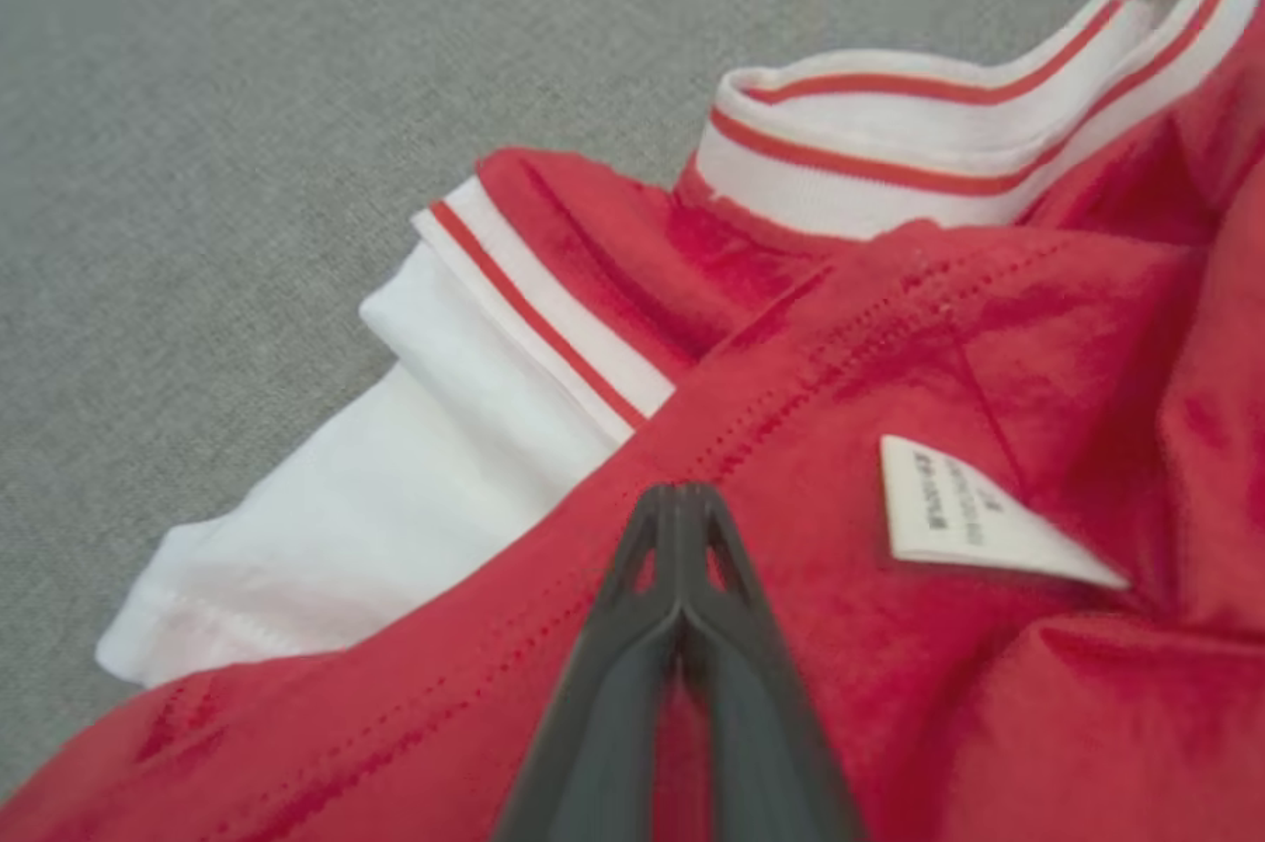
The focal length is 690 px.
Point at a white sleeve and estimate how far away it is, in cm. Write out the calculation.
Position in the image: (438, 466)
Edges: (217, 665), (516, 347)
Size in the image = √((516 - 217)² + (665 - 347)²) = 436 px
True size ≈ 7.1 cm
Distance = focal length × true size / size in the image = 690 × 7.1 / 436 = 11.2 cm
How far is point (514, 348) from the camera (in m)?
0.121
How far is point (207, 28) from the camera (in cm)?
16.3
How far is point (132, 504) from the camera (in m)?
0.127
